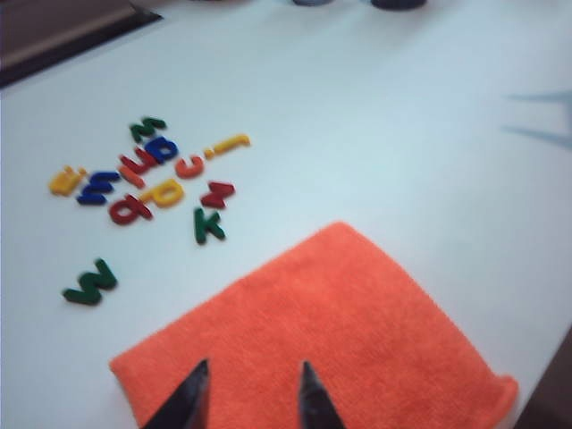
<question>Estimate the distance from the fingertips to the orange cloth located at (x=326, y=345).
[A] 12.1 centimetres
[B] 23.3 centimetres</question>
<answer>A</answer>
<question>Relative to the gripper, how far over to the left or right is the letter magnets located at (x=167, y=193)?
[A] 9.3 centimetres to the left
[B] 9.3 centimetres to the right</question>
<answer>A</answer>
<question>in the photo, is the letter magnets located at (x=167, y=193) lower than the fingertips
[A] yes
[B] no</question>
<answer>B</answer>
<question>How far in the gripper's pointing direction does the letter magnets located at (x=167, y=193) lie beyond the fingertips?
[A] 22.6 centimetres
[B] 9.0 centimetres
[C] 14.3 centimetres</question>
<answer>A</answer>
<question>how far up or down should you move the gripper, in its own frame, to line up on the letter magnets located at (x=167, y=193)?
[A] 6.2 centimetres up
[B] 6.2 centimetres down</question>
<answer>B</answer>
